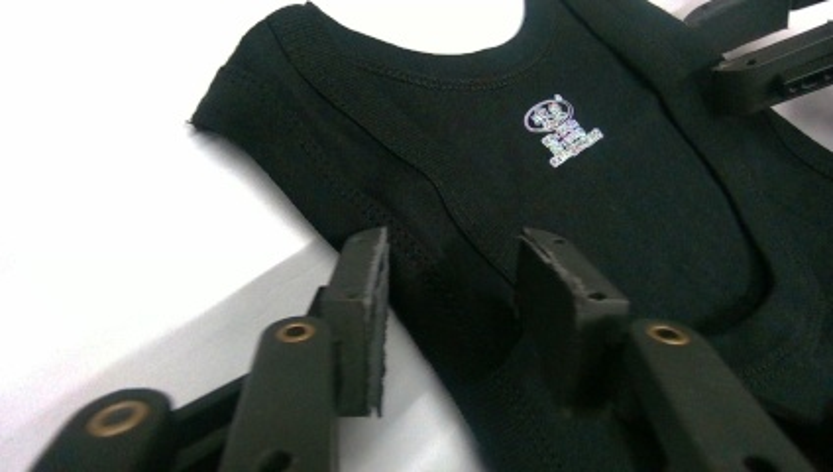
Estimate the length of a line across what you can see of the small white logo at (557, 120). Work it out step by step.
Actual size: about 2.3 cm
Edge pixels: (544, 100), (579, 153)
Size in the image = sqrt((579 - 544)^2 + (153 - 100)^2) = 64 px
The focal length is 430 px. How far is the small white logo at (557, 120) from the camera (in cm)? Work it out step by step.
Distance = focal length * actual size / size in the image = 430 * 2.3 / 64 = 15.5 cm
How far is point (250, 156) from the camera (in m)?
0.115
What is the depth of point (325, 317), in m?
0.070
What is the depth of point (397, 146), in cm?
12.7
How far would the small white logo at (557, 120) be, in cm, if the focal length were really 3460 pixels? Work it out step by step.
Distance = focal length * actual size / size in the image = 3460 * 2.3 / 64 = 124.3 cm
